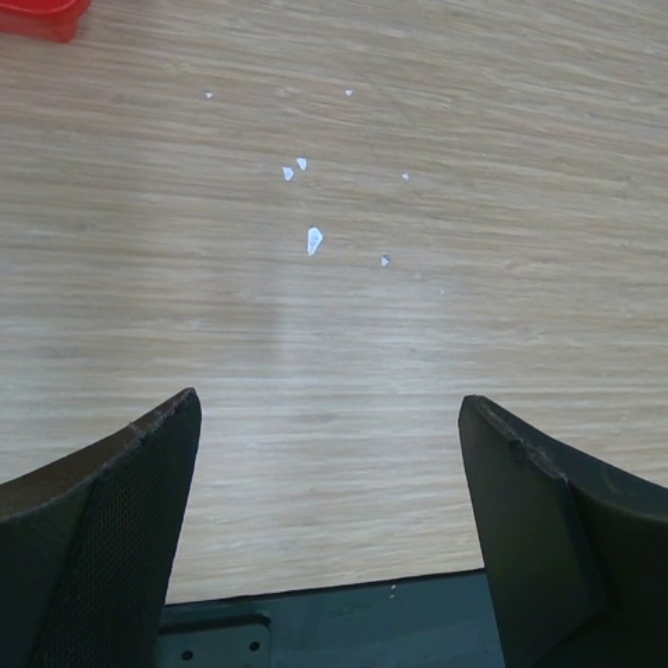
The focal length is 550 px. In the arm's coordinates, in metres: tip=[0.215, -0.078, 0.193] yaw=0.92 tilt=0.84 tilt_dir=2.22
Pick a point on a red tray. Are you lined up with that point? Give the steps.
Red tray: at (43, 20)
Where the gripper would land, going straight down: (249, 345)
Offset right in the picture ≈ -0.088 m
Offset up in the picture ≈ 0.137 m
Picture right, in the arm's axes = (cos(yaw), sin(yaw)) = (cos(0.92), sin(0.92)) = (0.606, 0.796)
Picture up, in the arm's axes = (-sin(yaw), cos(yaw)) = (-0.796, 0.606)
Move = offset right × picture right + offset up × picture up = -0.088 × (0.606, 0.796) + 0.137 × (-0.796, 0.606) = (-0.162, 0.013) m
Target = tip + move = (0.215, -0.078) + (-0.162, 0.013) = (0.053, -0.065) m
Distance to move = √((-0.162)² + 0.013²) = 0.163 m
Lined up (within 0.02 m)? 0.163 ≥ 0.02, so no
